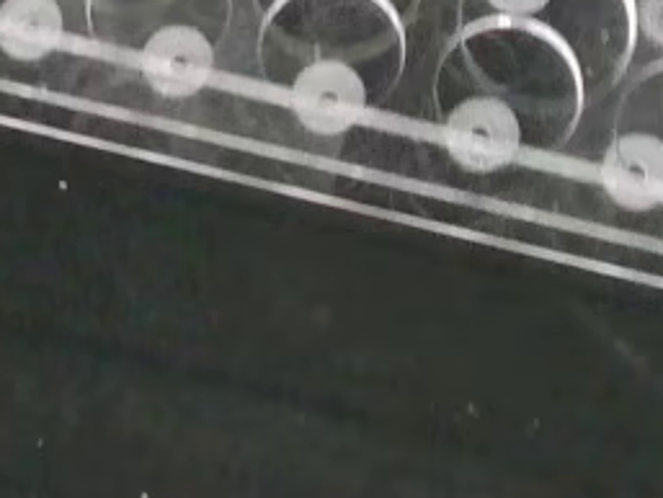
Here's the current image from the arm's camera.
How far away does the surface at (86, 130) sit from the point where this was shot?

24.0 cm

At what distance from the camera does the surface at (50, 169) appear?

24.0 cm

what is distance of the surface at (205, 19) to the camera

24.1 cm

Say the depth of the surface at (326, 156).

24.0 cm

